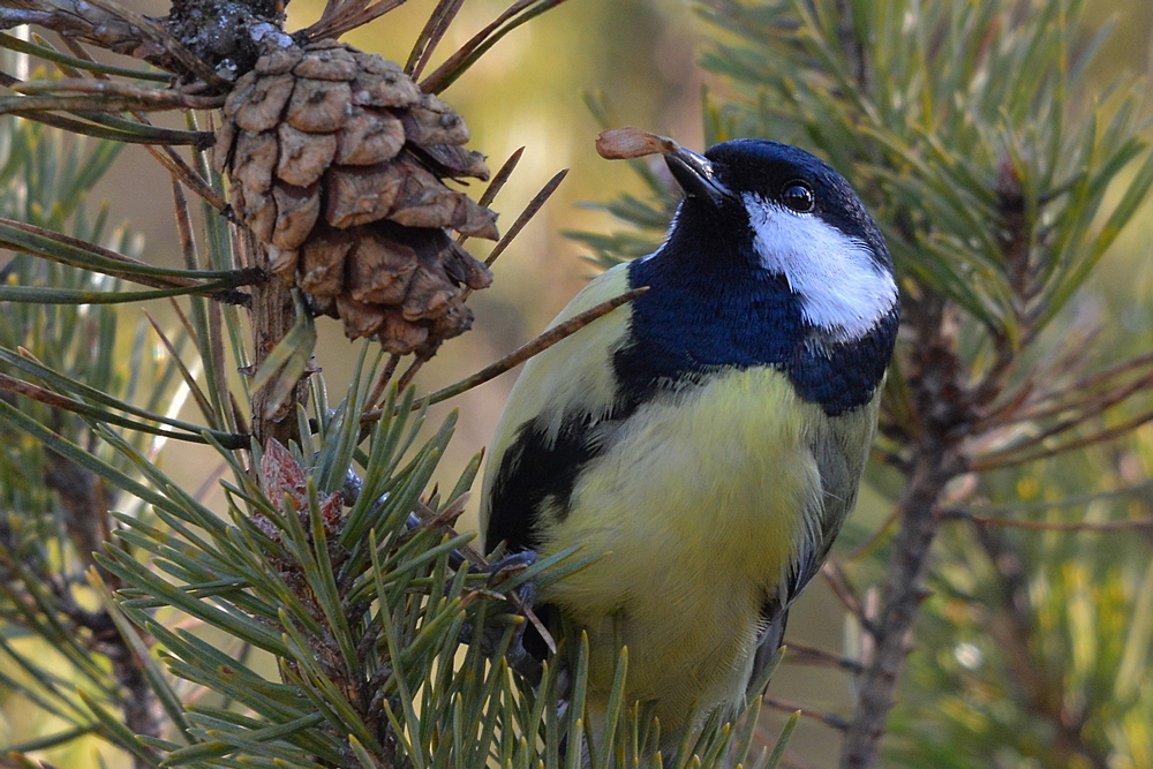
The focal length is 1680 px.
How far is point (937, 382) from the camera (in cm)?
32.3
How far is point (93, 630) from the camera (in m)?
0.275
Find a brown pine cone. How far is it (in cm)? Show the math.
Position in the image: (356, 190)
Edge pixels: (266, 54), (453, 336)
Size in pixels = sqrt((453 - 266)**2 + (336 - 54)**2) = 338 px
True size ~ 4.2 cm
Distance = focal length * true size / size in pixels = 1680 * 4.2 / 338 = 20.9 cm
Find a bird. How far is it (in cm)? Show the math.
Position in the image: (702, 430)
Edge pixels: (596, 721), (799, 149)
Size in pixels = sqrt((799 - 596)**2 + (721 - 149)**2) = 607 px
True size ~ 10.9 cm
Distance = focal length * true size / size in pixels = 1680 * 10.9 / 607 = 30.2 cm
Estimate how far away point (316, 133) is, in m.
0.208
